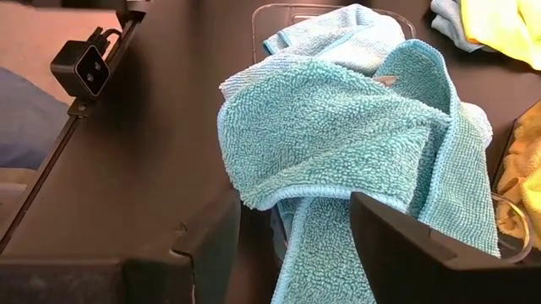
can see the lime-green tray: no
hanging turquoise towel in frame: yes
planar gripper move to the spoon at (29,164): not visible
